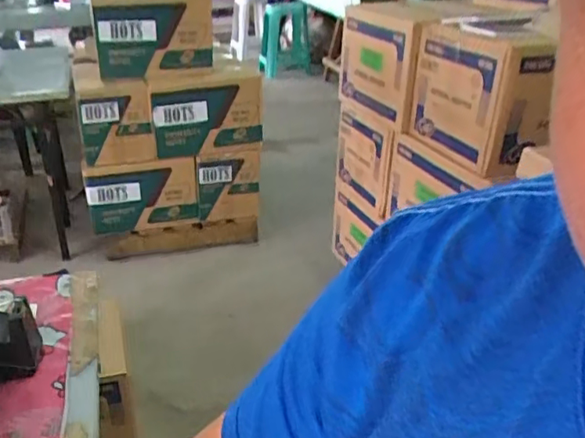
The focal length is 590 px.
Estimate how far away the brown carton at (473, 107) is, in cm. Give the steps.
Edges: (486, 16), (486, 178)
Physical size ≈ 38.6 cm
Size in the image = 178 - 16 = 162 px
Distance = focal length · physical size / size in the image = 590 · 38.6 / 162 = 140.6 cm
